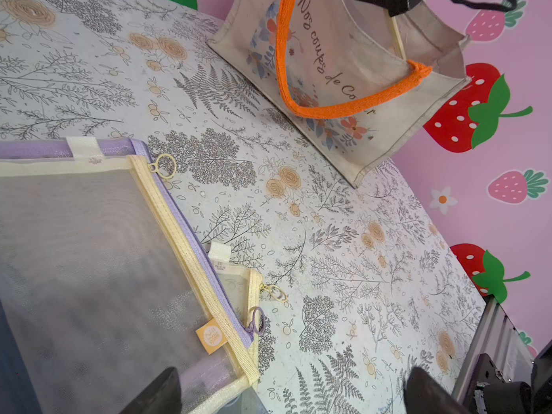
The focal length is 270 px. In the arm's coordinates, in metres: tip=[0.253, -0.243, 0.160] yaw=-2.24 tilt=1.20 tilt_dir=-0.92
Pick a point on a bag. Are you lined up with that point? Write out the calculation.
Bag: at (109, 289)
Going straight down, the gripper lands at: (195, 410)
Offset right in the image ≈ -0.078 m
Offset up in the image ≈ 0.071 m
Image right, in the arm's axes = (cos(yaw), sin(yaw)) = (cos(-2.24), sin(-2.24)) = (-0.620, -0.784)
Image up, in the arm's axes = (-sin(yaw), cos(yaw)) = (0.784, -0.620)
Move = offset right · image right + offset up · image up = -0.078 · (-0.620, -0.784) + 0.071 · (0.784, -0.620) = (0.104, 0.017) m
Goal = tip + move = (0.253, -0.243) + (0.104, 0.017) = (0.357, -0.226) m
Distance to move = √(0.104² + 0.017²) = 0.105 m
Lined up (within 0.02 m)? 0.105 ≥ 0.02, so no
